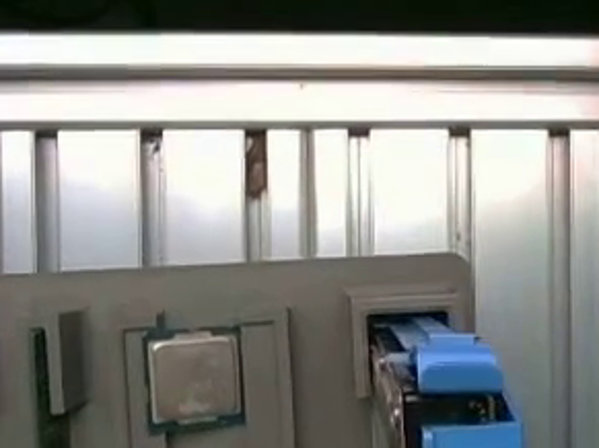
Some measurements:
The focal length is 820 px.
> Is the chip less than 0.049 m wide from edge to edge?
Yes.
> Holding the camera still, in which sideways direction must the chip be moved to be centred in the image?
right
